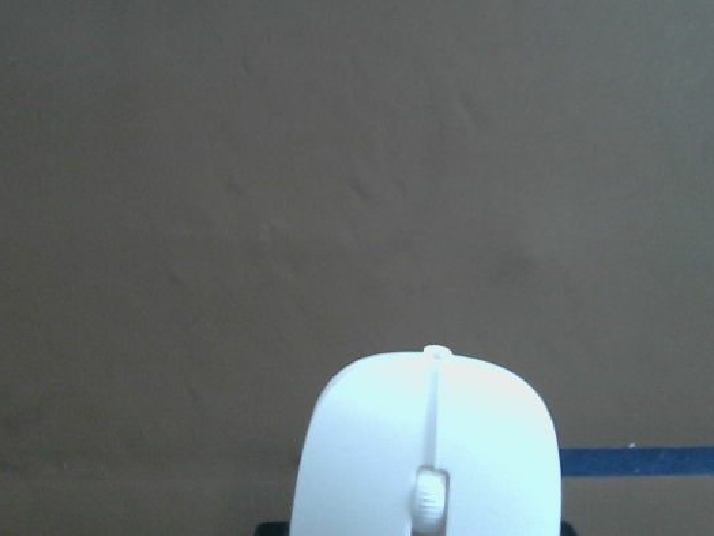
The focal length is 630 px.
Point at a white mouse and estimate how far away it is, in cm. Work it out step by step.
Pixel: (431, 441)
Endpoints: (305, 440), (556, 440)
Apparent size = 556 - 305 = 251 px
Real size ≈ 5.3 cm
Depth = focal length × real size / apparent size = 630 × 5.3 / 251 = 13.3 cm
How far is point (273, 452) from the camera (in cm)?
21.2
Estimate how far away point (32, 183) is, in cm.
20.8
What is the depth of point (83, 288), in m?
0.209
